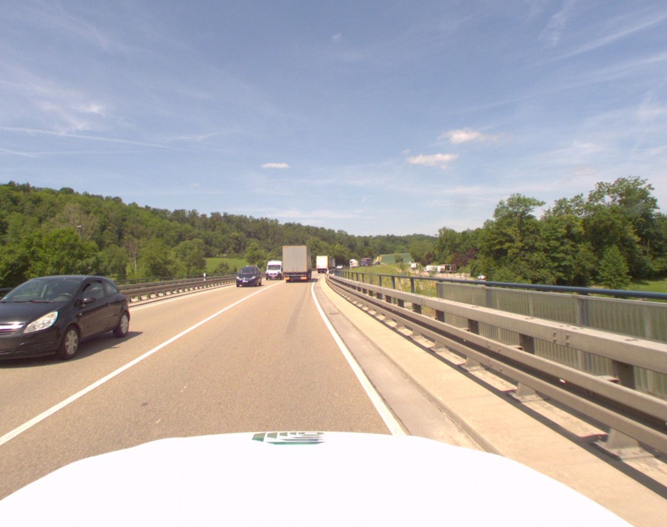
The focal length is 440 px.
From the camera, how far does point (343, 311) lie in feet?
46.7

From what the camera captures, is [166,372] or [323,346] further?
[323,346]

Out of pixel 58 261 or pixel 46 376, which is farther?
pixel 58 261

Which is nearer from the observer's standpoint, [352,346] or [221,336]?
[352,346]

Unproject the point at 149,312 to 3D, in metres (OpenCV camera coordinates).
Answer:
(-6.50, 1.71, 14.84)

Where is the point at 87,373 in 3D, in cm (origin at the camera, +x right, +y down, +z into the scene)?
(-361, 159, 606)

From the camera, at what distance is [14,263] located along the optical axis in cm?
6314

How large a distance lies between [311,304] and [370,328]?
8163 millimetres

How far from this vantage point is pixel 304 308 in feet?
53.4

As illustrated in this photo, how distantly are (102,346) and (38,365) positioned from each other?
1.77 metres

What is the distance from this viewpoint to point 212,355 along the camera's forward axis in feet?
24.7

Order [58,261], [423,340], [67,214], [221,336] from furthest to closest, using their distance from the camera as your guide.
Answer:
[67,214] → [58,261] → [221,336] → [423,340]

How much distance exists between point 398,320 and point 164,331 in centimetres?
554

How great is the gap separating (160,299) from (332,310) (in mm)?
10640

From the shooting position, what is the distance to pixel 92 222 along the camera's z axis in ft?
233

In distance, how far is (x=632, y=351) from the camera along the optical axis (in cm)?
327

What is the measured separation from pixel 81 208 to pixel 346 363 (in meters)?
75.8

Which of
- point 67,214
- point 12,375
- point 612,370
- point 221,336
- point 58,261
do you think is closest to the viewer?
point 612,370

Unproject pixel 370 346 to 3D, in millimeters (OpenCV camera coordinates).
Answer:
(637, 1532, 8363)

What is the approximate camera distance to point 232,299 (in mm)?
21352

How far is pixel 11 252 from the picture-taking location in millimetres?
63980

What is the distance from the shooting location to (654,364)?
309 centimetres

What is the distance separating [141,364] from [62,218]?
73.1 m
